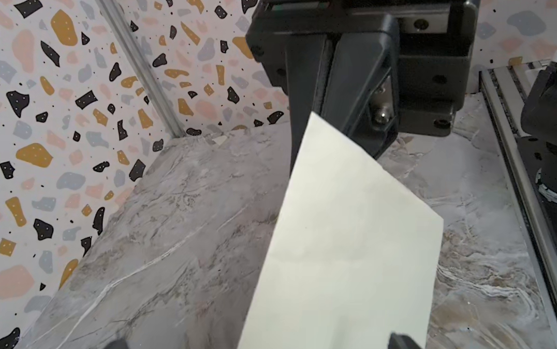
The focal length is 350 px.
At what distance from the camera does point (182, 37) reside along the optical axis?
2.599ft

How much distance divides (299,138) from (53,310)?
2.042 feet

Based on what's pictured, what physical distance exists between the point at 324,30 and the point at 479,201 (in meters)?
0.417

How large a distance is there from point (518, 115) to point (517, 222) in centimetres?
21.7

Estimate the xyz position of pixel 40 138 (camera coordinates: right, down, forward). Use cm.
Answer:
(-44.5, -6.2, 61.9)

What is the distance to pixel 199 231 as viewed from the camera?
606 mm

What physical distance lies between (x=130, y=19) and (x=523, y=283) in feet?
2.813

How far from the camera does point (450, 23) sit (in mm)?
145

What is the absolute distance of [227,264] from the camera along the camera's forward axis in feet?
1.739

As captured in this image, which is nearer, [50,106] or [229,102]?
[50,106]

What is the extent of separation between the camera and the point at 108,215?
75.1 cm

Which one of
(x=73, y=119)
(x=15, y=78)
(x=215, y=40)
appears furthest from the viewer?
(x=215, y=40)

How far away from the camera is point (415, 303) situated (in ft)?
0.506

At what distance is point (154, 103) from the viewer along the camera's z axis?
0.892 m

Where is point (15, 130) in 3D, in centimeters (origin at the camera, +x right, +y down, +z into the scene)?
(-46.3, -7.2, 58.2)

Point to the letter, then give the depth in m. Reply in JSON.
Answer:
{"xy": [339, 244], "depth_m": 0.132}

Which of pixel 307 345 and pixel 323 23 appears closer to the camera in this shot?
pixel 307 345

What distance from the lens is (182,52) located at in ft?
2.669
